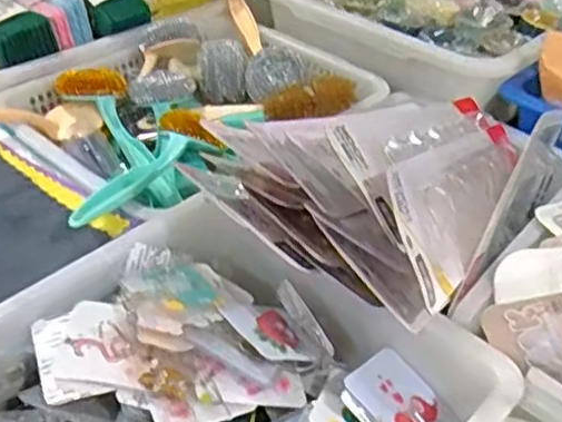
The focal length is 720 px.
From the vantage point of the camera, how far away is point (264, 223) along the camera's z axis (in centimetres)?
55.4

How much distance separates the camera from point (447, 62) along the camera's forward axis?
33.65 inches

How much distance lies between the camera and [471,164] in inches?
26.34

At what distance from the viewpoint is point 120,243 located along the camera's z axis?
598 mm

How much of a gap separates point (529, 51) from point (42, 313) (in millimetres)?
620

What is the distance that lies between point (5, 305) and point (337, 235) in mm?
251

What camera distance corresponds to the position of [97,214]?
0.611 metres

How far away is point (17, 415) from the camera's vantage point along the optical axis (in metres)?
0.541

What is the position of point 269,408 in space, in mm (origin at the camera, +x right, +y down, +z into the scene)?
(-8, 144, 532)

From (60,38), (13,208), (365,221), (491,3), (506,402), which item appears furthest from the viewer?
(491,3)

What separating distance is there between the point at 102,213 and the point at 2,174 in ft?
0.401

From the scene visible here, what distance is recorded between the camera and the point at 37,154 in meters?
0.719

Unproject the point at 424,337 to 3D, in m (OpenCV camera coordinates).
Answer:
(0.112, 0.099, 0.566)

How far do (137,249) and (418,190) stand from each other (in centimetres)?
23.7

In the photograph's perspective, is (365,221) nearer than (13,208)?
Yes

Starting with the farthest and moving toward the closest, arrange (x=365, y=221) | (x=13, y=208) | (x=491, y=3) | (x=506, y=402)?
(x=491, y=3)
(x=13, y=208)
(x=365, y=221)
(x=506, y=402)

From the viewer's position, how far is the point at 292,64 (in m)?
0.875

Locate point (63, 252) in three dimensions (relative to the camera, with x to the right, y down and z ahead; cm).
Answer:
(-17.9, 3.4, 59.2)

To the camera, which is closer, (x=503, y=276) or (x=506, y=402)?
(x=506, y=402)

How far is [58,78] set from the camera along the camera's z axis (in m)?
0.814

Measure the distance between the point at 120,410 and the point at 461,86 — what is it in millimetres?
565

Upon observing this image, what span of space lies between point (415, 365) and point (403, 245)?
140mm
